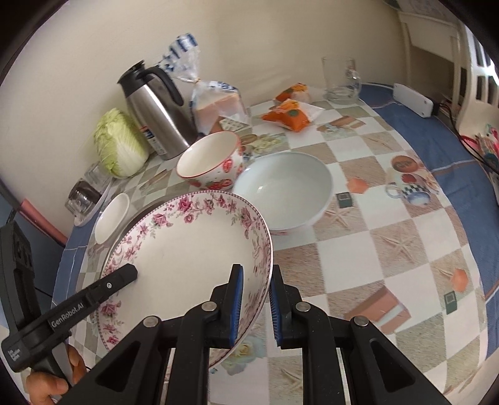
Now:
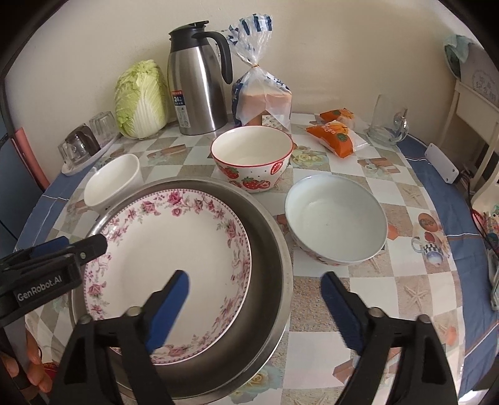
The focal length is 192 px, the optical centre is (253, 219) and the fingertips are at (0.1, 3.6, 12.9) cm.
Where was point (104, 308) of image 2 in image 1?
[118, 327]
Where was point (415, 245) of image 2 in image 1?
[390, 192]
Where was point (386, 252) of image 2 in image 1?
[355, 207]
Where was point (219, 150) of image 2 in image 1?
[181, 168]
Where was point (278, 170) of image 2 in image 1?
[231, 167]
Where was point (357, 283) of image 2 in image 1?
[326, 246]
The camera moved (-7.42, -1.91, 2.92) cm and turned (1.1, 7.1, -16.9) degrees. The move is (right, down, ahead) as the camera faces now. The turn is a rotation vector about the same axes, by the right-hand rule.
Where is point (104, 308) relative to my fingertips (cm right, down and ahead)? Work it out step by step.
Same point in image 1: (118, 327)
Lens distortion: too large to triangulate
Depth ≈ 13.2 cm
Right of the camera ≈ -14.8 cm
Down from the camera ≈ 8.8 cm
Offset = (right, down, depth) - fingertips = (-14.8, 8.8, 13.2) - (0.1, 3.6, 12.9) = (-14.9, 5.2, 0.3) cm
If I closed now, would that point be between the fingertips? no
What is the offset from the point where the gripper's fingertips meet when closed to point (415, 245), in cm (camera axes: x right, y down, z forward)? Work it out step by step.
Same point in image 1: (390, 192)
Lens distortion: too large to triangulate
Depth ≈ 20.4 cm
Right of the camera ≈ 23.8 cm
Down from the camera ≈ 3.8 cm
Offset = (right, down, depth) - fingertips = (23.8, 3.8, 20.4) - (0.1, 3.6, 12.9) = (23.7, 0.2, 7.5) cm
If I closed now, would that point be between the fingertips? no
